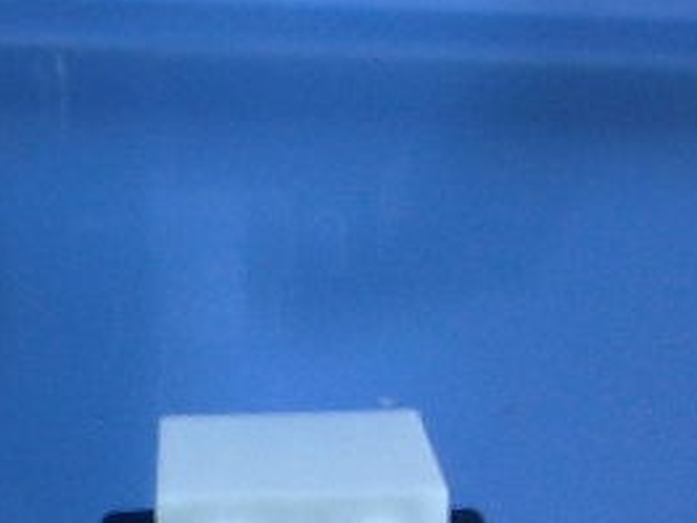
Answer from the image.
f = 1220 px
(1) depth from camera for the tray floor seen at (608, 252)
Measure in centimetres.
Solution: 22.1 cm.
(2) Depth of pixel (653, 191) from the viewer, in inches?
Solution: 8.6 in.
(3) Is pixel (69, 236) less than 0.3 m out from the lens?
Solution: Yep.
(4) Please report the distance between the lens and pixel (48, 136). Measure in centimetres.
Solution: 19.9 cm.
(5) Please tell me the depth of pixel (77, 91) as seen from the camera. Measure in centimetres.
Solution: 19.7 cm.
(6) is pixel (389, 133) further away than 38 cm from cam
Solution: Nope.
